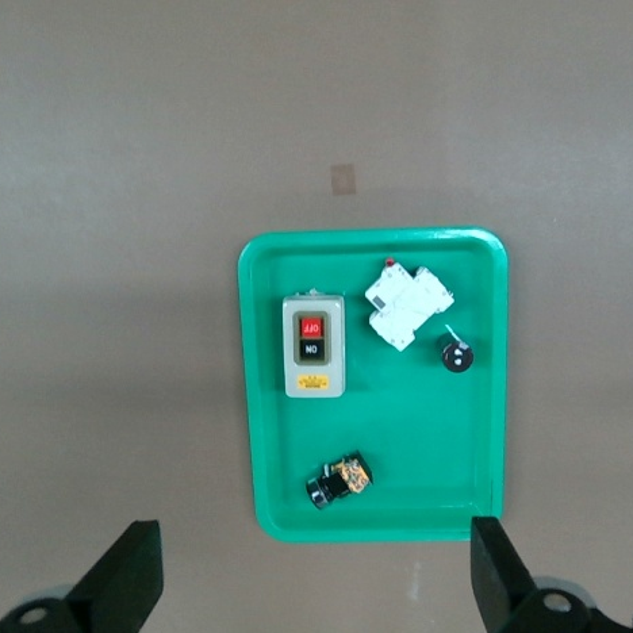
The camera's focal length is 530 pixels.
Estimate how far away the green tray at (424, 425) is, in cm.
56.8
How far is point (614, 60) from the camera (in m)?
0.499
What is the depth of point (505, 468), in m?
0.579
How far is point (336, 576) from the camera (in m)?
0.611
